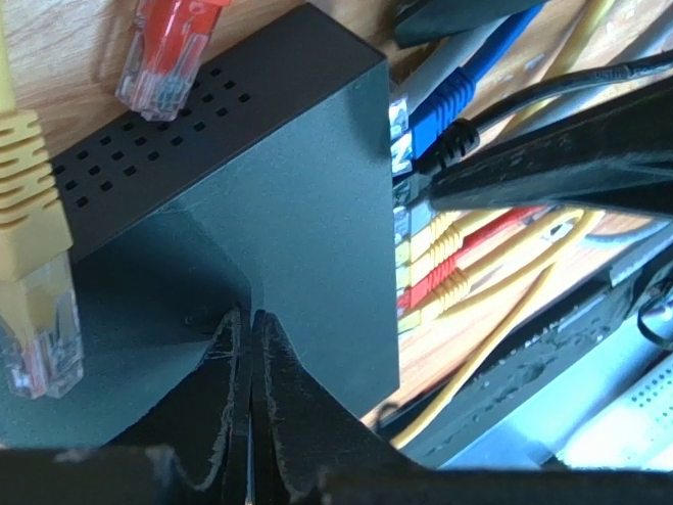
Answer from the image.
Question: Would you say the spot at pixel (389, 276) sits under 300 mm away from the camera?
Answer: yes

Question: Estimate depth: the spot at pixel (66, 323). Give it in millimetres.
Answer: 99 mm

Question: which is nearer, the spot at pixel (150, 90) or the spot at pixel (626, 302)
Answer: the spot at pixel (150, 90)

